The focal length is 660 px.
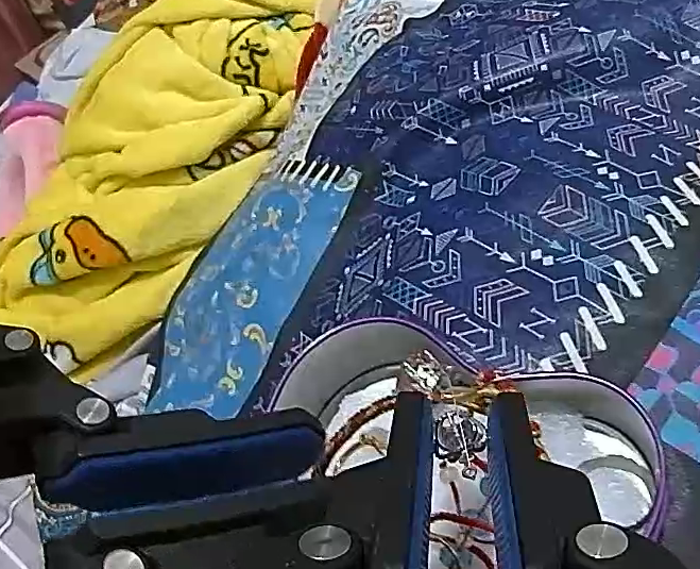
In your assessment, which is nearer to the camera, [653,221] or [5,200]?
[653,221]

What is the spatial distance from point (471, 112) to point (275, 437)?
6.64 inches

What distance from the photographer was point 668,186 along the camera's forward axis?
20.0 cm

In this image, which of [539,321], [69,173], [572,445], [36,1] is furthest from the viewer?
[36,1]

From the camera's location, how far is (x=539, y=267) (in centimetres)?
20.3

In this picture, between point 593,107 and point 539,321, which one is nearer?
point 539,321

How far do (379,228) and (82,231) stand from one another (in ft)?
0.886

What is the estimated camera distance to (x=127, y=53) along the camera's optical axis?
1.605 ft

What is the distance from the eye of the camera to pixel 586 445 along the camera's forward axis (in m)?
0.145

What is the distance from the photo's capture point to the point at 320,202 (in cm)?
28.0

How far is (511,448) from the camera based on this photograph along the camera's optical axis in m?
0.100

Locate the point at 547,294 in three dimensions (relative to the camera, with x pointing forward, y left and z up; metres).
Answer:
(0.197, -0.061, -0.003)

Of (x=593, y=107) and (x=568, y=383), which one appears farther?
(x=593, y=107)

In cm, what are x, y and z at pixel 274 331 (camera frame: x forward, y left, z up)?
(27.0, 3.1, -1.9)

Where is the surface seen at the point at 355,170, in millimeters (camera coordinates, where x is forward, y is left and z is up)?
(266, -2, 46)

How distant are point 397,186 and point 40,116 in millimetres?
548

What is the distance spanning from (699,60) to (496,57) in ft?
0.270

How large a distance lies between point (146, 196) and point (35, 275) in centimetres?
10.7

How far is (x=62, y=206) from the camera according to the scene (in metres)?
0.475

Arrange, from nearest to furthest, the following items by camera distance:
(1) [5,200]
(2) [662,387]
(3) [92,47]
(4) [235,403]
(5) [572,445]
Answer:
(5) [572,445], (2) [662,387], (4) [235,403], (1) [5,200], (3) [92,47]

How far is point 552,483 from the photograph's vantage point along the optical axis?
0.091m

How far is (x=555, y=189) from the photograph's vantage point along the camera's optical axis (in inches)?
8.42

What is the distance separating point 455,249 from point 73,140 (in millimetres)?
398
